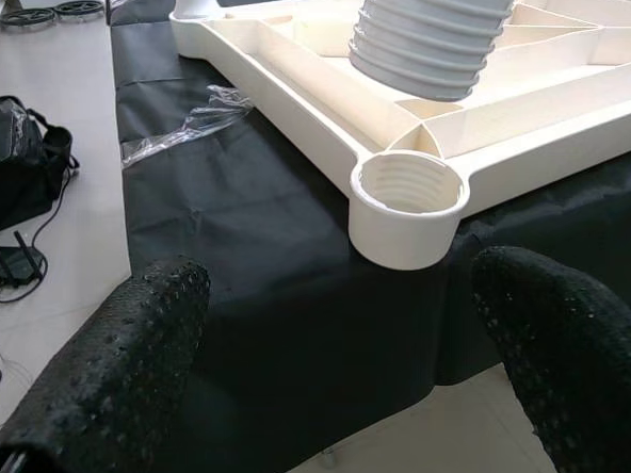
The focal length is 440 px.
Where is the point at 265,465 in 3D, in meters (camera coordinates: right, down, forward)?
(-0.024, 0.111, 0.209)

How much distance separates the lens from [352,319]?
0.20 meters

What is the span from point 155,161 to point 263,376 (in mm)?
161

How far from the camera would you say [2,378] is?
3.137 feet

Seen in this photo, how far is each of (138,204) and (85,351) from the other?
0.20 meters

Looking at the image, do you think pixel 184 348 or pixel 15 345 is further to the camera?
pixel 15 345

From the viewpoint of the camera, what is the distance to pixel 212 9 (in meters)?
0.40

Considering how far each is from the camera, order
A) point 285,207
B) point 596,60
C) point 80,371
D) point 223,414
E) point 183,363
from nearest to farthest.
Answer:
point 80,371 → point 183,363 → point 223,414 → point 285,207 → point 596,60

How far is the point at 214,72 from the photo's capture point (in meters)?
0.38

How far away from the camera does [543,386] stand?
0.07m

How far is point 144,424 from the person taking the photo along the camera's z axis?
0.07 metres

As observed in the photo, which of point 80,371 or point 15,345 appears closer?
point 80,371

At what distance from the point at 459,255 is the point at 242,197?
4.81 inches

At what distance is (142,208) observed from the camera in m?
0.24

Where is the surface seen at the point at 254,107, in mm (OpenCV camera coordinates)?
(-47, -100, 330)

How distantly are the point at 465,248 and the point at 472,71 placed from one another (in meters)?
0.08

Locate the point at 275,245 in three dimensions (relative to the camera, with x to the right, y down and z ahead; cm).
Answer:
(-2.0, 0.5, 21.8)

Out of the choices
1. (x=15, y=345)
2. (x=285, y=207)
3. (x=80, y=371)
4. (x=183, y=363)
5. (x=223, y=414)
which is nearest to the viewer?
(x=80, y=371)

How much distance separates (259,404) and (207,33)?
1.084 ft

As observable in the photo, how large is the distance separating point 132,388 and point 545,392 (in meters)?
0.07

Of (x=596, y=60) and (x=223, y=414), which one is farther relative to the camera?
(x=596, y=60)

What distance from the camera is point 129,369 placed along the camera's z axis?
63 mm

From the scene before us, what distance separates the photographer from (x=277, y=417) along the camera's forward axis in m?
0.20
